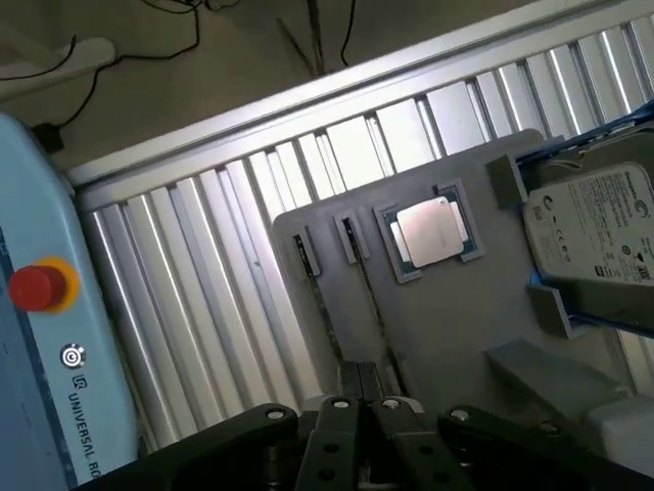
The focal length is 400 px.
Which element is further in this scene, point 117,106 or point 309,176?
point 117,106

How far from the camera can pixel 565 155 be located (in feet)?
0.724

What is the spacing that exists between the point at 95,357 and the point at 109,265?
74 millimetres

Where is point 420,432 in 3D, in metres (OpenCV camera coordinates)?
(0.022, 0.042, 0.092)

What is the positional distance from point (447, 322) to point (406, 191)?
0.329ft

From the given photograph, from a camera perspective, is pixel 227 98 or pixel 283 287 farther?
pixel 227 98

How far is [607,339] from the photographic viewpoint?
294mm

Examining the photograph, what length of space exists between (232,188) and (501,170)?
0.634 ft

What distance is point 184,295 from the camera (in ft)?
1.013

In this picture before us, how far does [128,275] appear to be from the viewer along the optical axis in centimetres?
30.9

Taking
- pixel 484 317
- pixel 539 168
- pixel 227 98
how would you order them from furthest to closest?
pixel 227 98 → pixel 484 317 → pixel 539 168

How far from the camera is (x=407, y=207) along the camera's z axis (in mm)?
283

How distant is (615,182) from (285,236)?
0.202m

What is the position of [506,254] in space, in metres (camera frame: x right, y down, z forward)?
(0.131, 0.003, 0.292)

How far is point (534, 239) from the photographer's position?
27.6cm

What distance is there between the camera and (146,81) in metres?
1.133

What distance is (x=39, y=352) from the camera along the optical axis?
0.881ft
